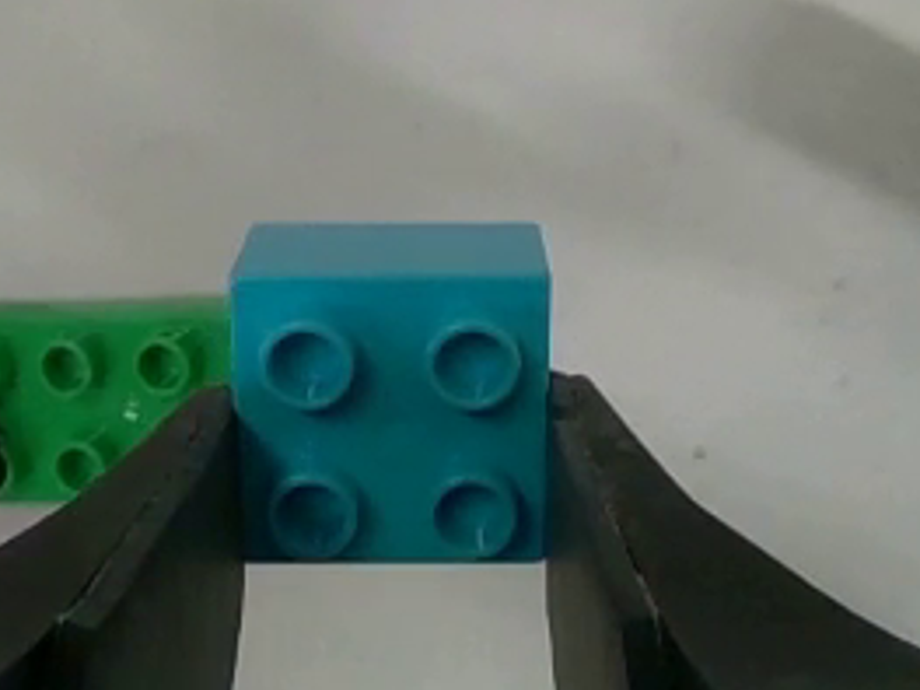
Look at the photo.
Is a gripper opening of 7 centimeters wide enough to fit around the cyan brick at (390, 345)? (yes/no)
Yes.

right or left: where does the cyan brick at (390, 345) have to go to get to the small green studded plastic brick at (71, 380)?
Left.

Imagine the robot picked up the cyan brick at (390, 345) and placed it at the small green studded plastic brick at (71, 380). Would it have moved the object closer to the camera or farther from the camera?
Farther.

